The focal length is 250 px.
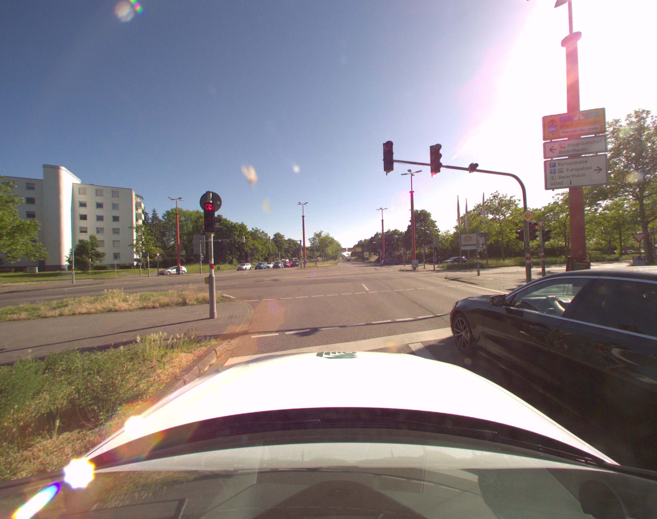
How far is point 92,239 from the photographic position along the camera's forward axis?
44751mm

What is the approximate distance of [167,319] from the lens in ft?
22.4

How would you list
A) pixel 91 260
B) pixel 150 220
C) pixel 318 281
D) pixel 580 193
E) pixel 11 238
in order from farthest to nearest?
pixel 150 220
pixel 91 260
pixel 11 238
pixel 580 193
pixel 318 281

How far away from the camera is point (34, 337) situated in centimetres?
554

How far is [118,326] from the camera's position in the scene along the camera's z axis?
6232 millimetres

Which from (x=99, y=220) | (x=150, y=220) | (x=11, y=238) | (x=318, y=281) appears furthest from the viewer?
(x=150, y=220)

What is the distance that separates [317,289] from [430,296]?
18.2ft

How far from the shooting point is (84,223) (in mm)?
52808

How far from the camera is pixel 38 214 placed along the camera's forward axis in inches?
1946

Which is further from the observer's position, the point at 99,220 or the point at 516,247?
the point at 516,247

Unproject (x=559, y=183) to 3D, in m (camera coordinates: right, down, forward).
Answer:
(8.86, -2.89, 9.61)

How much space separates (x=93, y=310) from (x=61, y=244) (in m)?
60.2

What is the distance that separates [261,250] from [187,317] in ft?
241

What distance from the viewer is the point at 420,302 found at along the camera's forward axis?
8605 mm

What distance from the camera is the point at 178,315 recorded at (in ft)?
24.5

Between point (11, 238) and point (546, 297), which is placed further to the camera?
point (11, 238)

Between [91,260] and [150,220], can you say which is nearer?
[91,260]

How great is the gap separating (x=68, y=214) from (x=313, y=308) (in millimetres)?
68667

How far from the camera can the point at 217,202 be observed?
6984 millimetres

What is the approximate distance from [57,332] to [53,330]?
439 mm

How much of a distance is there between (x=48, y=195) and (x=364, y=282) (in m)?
66.2

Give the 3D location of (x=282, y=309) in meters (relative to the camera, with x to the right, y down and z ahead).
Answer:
(-1.65, 1.64, 8.01)

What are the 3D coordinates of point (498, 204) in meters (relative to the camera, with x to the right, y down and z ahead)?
(24.96, -7.96, 37.18)
